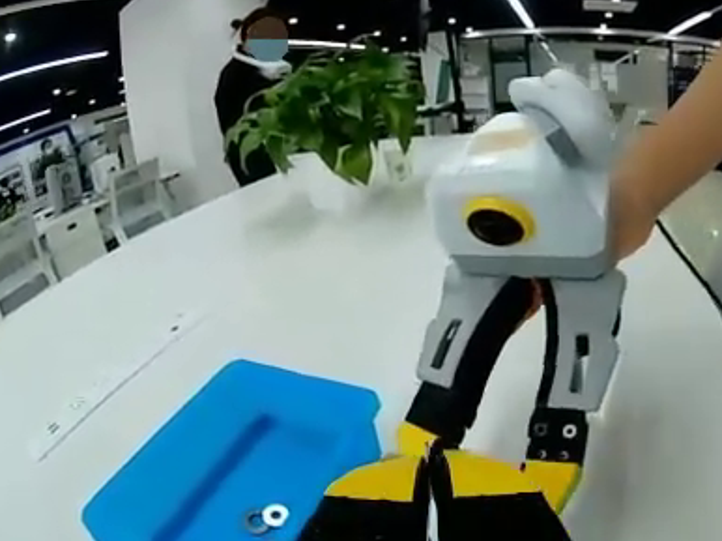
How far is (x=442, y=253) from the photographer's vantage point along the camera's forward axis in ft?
1.667

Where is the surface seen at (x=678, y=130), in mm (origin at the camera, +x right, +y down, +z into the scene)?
(176, -83, 161)

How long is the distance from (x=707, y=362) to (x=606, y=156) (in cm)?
23.8

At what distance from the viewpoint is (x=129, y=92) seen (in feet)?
9.768

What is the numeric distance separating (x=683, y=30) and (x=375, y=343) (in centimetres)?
658.3

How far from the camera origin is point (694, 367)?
22.1 centimetres

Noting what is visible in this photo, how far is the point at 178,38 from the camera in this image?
98.44 inches

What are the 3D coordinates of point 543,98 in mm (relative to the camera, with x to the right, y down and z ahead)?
(69, -69, 133)

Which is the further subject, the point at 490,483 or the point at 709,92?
the point at 709,92

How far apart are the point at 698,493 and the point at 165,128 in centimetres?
355.4

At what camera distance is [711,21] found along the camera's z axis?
309.3 centimetres

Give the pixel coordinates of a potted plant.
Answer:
(337, 115)

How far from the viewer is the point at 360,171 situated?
0.688 metres

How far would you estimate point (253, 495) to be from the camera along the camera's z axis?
21.6 cm

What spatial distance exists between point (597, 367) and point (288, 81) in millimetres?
760

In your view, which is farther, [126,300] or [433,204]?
[126,300]

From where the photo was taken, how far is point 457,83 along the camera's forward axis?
187.7 centimetres

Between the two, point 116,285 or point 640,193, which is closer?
point 640,193
